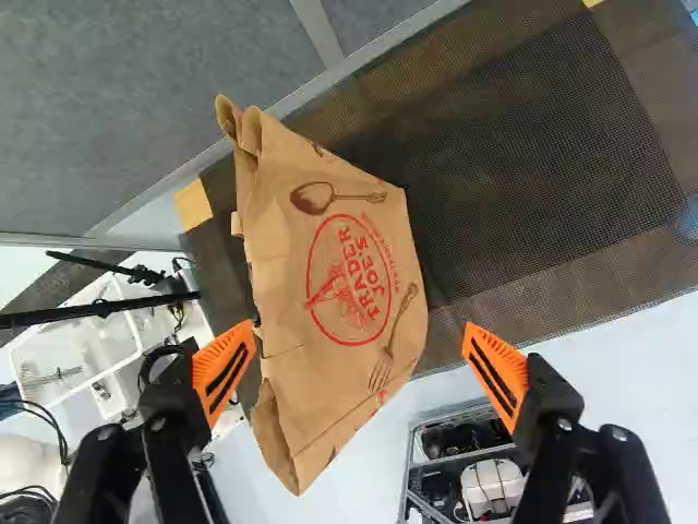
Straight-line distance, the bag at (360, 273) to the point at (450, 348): 26.0 centimetres.
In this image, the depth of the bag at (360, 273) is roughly 39.4 centimetres.
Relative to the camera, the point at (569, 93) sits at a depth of 44.1 centimetres.
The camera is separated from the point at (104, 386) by 81.7 centimetres.
